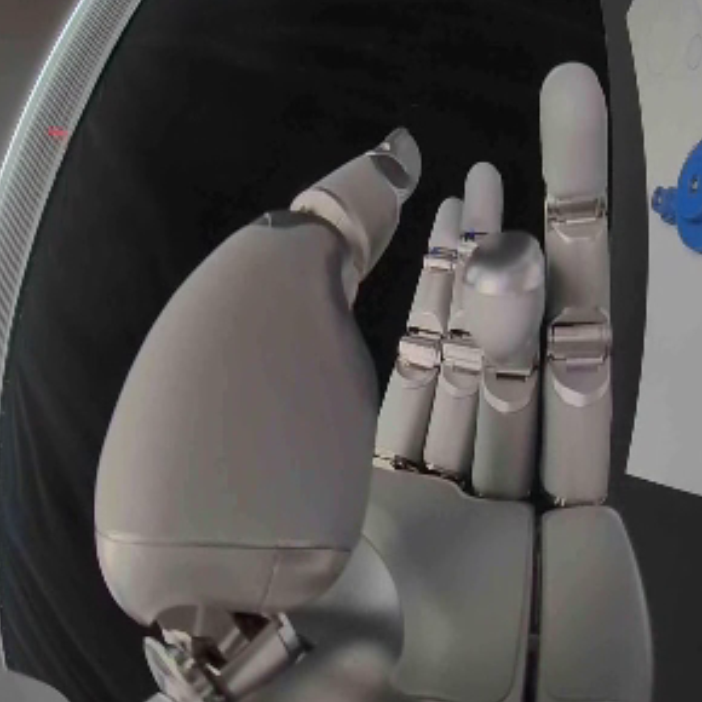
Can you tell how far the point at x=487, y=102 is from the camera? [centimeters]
Roughly 48.0 cm from the viewpoint.
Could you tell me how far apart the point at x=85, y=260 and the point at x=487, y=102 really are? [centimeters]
The distance is about 105.9 cm.
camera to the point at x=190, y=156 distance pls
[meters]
Depth: 0.665 m.
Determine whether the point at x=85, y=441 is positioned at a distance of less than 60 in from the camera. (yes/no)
Yes.
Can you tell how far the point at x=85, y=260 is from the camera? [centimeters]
Approximately 75.9 cm.
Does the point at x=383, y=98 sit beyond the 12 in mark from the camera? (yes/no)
Yes.
